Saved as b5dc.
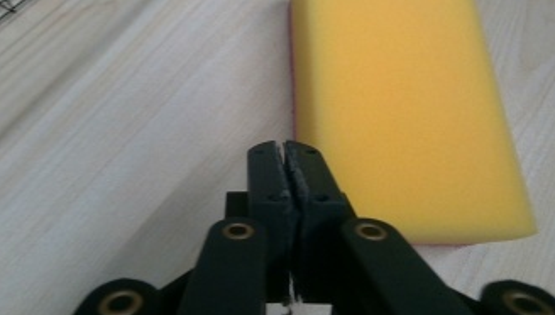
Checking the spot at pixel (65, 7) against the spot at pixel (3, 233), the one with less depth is the spot at pixel (3, 233).
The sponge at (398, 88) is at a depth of 129 mm.
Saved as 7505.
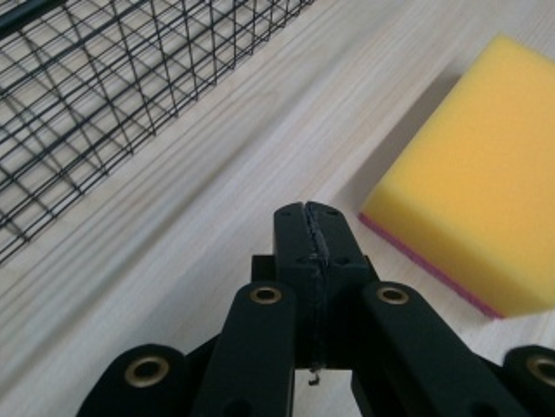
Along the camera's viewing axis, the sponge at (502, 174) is 140 mm out.
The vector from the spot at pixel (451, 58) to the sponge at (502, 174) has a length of 96 mm.
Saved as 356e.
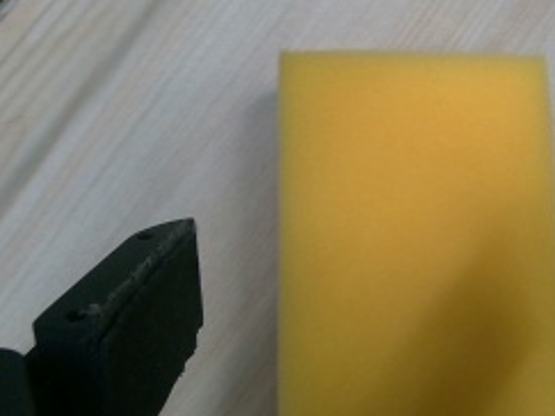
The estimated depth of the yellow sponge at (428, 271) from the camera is 112 mm.
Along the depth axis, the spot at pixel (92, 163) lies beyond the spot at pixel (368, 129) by 35 mm.
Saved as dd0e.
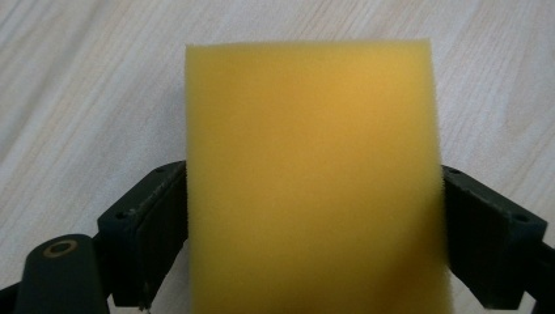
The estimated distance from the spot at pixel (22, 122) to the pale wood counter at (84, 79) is 27 mm.
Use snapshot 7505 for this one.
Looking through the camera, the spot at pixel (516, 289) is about 127 mm away.
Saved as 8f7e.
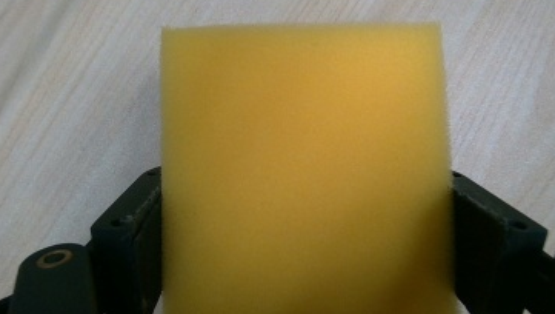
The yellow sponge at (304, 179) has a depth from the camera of 72 mm.
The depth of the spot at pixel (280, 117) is 72 mm.
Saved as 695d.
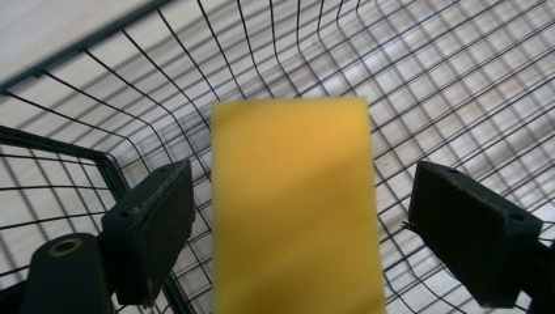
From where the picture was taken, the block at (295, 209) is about 117 mm away.
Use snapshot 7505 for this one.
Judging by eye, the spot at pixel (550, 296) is 122 mm from the camera.
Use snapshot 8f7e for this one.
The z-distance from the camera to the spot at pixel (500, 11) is 119 mm.
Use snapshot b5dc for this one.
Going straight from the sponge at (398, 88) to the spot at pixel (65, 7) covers 138 mm.
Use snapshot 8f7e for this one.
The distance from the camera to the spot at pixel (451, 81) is 116 mm.
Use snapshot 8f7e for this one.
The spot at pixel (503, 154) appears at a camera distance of 116 mm.
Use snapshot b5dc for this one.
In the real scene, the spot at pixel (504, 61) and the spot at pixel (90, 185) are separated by 195 mm, point to point.
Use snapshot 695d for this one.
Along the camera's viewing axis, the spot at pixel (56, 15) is 171 mm out.
